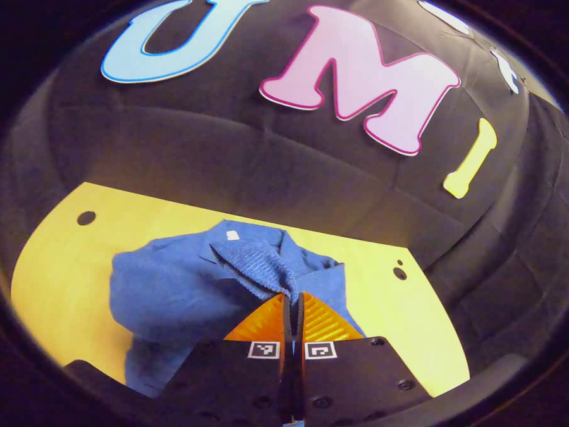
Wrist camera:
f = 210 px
| depth of the spot at (219, 196) | 479 millimeters. |
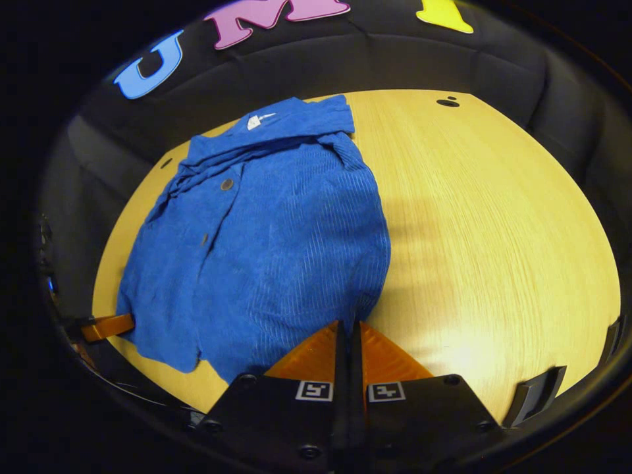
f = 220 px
| depth of the spot at (264, 381) | 66 millimeters. |
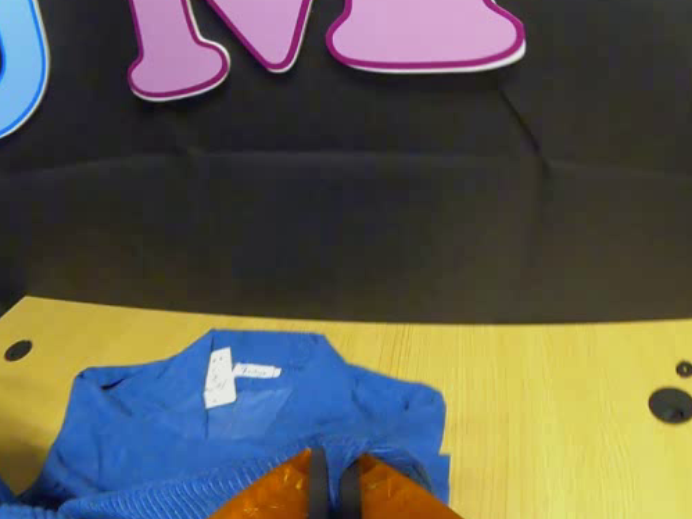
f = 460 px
| depth of the spot at (583, 258) | 415 millimeters. |
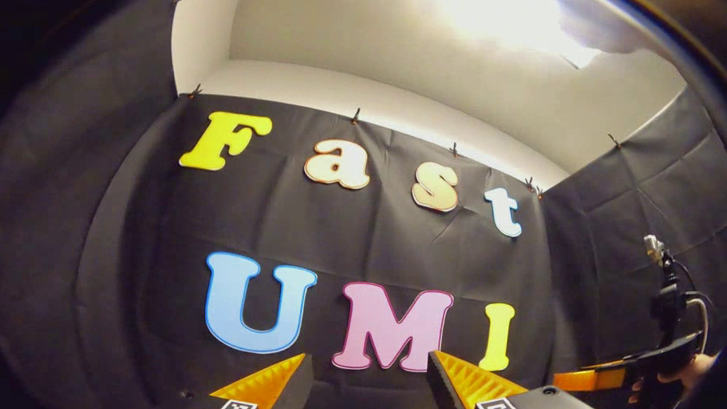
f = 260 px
| depth of the spot at (467, 254) | 868 millimeters. |
